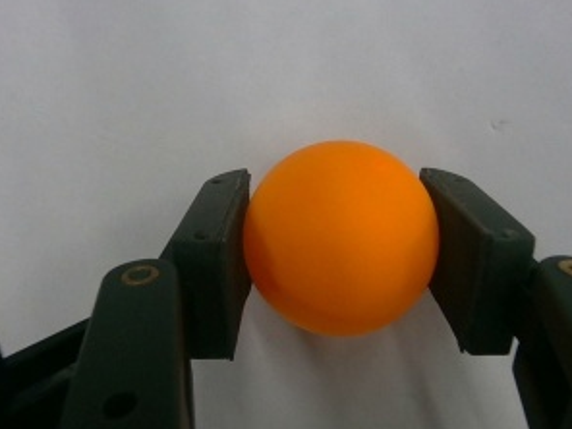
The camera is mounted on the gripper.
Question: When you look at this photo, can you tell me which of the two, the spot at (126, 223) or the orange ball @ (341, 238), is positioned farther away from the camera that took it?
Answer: The spot at (126, 223).

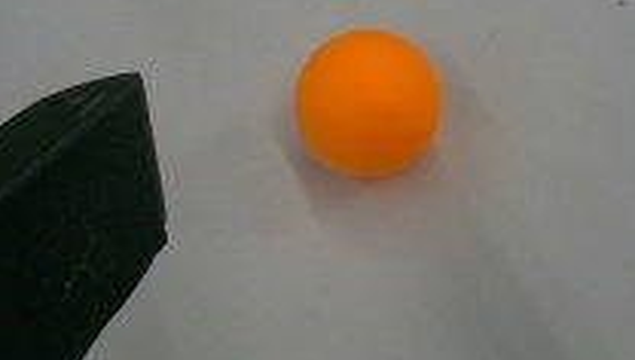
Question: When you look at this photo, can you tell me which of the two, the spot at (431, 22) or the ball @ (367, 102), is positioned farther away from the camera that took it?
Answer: The spot at (431, 22).

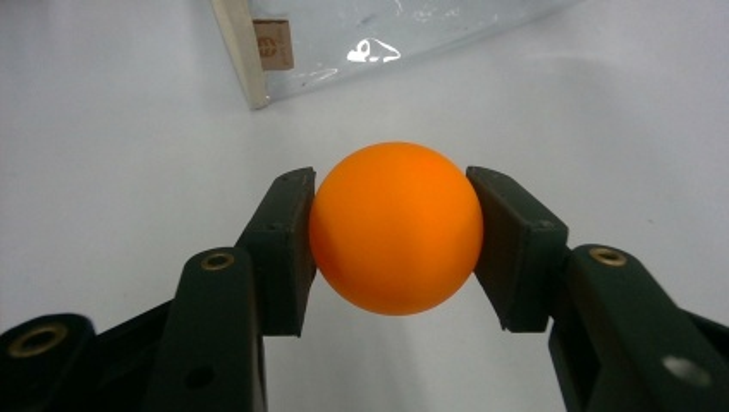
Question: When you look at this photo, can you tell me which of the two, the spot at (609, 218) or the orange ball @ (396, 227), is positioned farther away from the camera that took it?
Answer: The spot at (609, 218).

